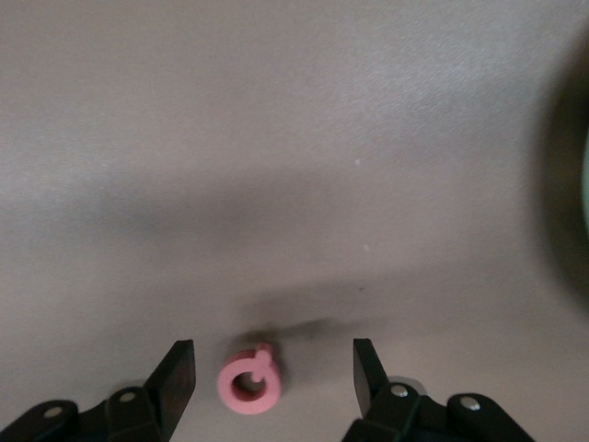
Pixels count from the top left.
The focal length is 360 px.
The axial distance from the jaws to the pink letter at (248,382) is 2 centimeters.
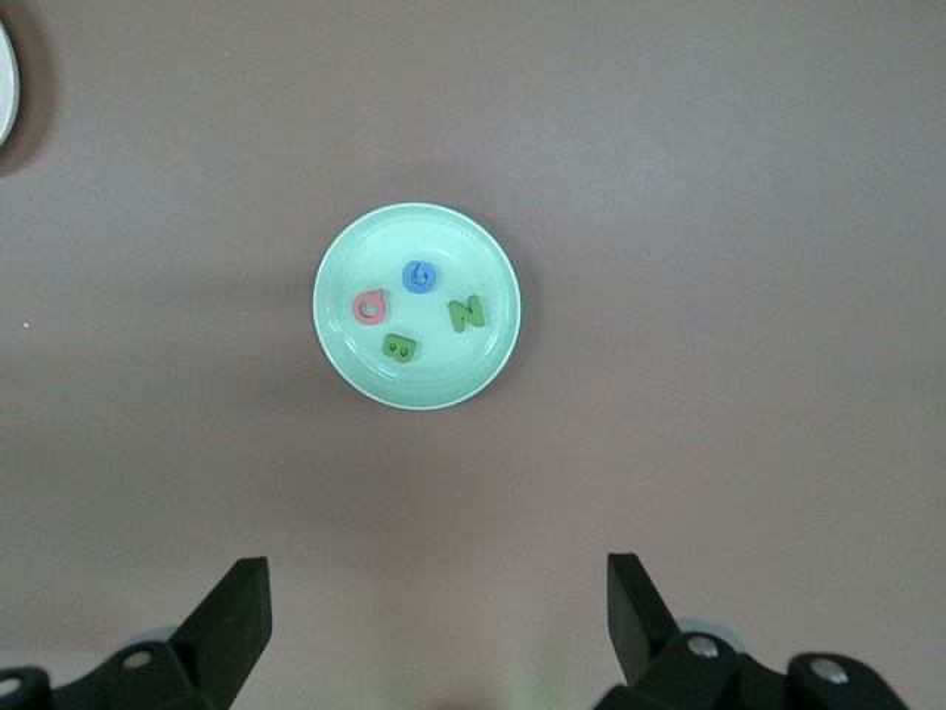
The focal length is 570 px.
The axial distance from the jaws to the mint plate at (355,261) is 40 centimeters.
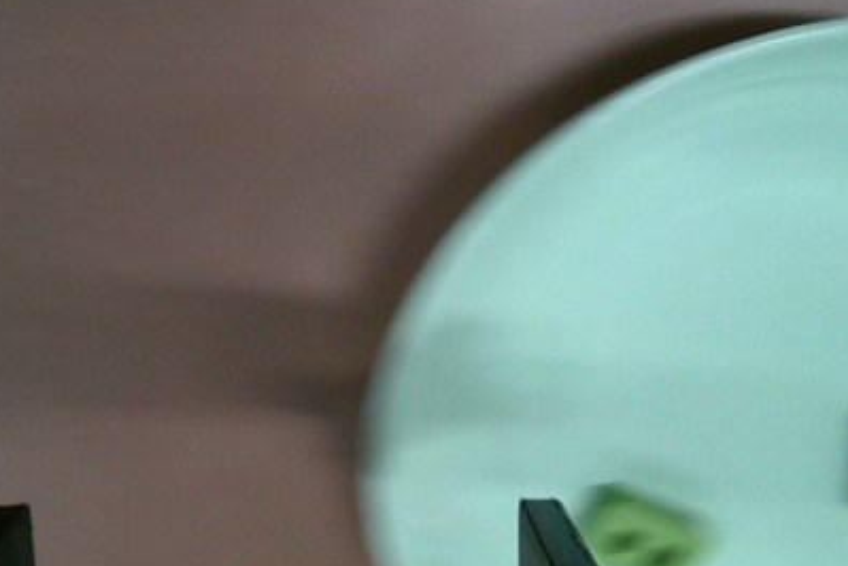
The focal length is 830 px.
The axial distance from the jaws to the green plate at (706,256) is 3 centimeters.
